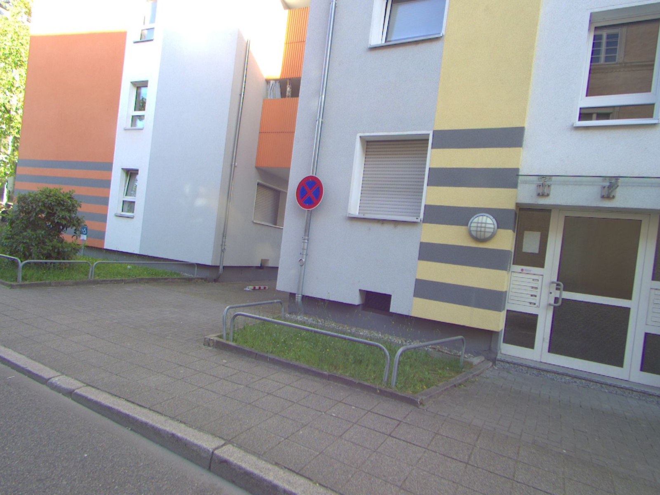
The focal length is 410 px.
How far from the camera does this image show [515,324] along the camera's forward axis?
240 inches

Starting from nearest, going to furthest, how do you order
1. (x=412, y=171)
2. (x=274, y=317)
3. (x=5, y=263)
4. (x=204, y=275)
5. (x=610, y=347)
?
(x=610, y=347)
(x=412, y=171)
(x=274, y=317)
(x=5, y=263)
(x=204, y=275)

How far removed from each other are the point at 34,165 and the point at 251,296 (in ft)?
37.2

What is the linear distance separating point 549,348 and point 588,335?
1.67 feet

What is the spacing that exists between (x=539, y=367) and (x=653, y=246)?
207 centimetres

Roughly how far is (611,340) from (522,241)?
1.66 meters

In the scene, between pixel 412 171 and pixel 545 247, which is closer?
pixel 545 247

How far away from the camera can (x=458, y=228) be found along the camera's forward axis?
615cm

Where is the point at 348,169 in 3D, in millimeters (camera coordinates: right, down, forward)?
(311, -1280, 7019)

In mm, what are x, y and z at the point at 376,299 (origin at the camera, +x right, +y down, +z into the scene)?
(784, 849, 6959)

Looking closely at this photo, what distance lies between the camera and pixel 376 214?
277 inches

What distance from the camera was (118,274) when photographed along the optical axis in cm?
983

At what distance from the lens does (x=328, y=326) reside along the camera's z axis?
685cm

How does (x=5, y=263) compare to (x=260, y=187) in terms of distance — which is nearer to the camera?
(x=5, y=263)

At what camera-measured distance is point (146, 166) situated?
12876 mm

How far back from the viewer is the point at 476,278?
19.6 ft

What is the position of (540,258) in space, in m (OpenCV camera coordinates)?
(3.02, 0.16, 6.00)

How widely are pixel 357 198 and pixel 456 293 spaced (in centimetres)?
230

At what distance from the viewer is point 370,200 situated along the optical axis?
23.4ft

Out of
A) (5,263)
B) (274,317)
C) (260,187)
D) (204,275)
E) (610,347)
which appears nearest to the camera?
(610,347)

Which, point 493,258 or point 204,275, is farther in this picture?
point 204,275

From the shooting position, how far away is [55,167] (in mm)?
14658

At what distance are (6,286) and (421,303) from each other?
25.6 feet
